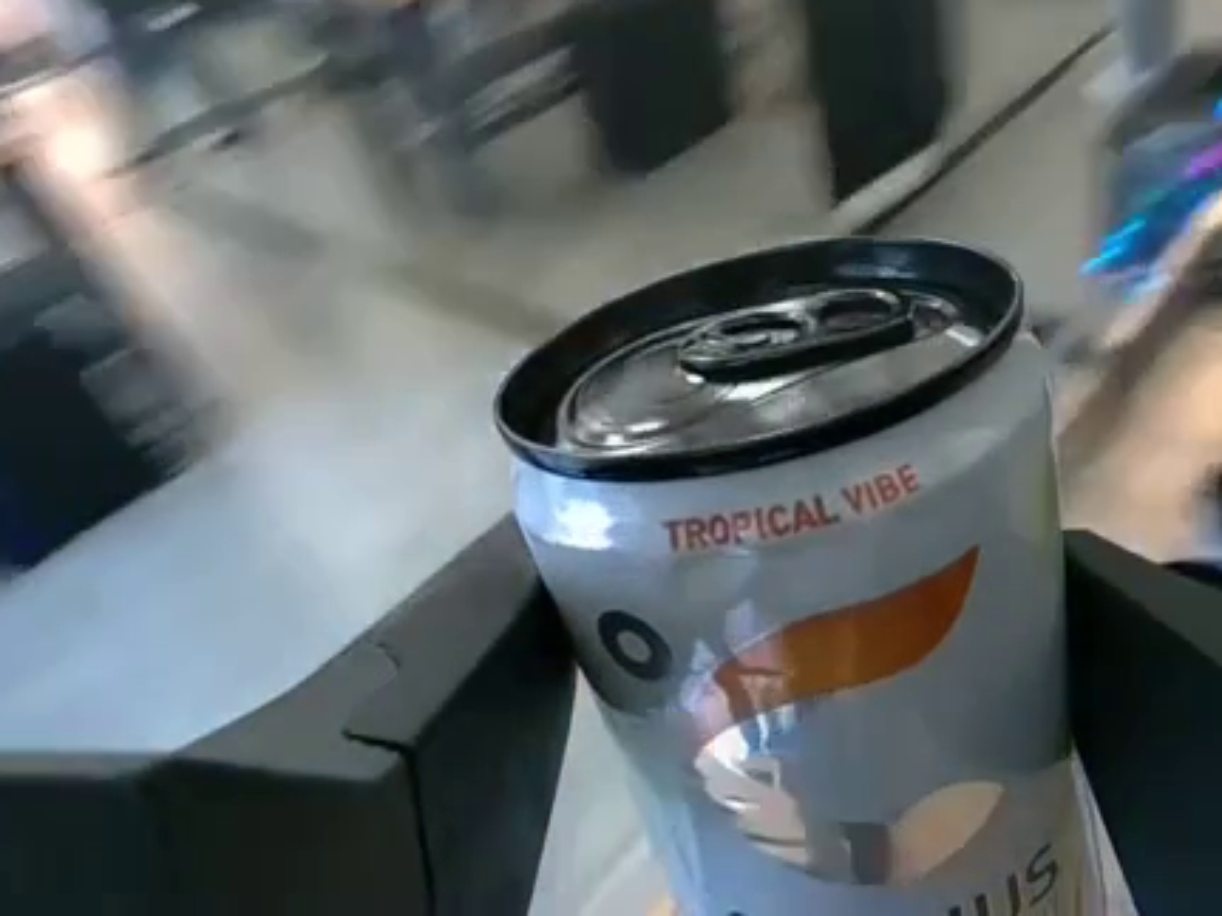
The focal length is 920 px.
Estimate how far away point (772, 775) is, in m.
0.09
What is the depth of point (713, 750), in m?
0.09
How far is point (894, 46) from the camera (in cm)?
269.7
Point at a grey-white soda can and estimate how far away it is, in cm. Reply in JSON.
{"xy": [795, 577], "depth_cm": 7.9}
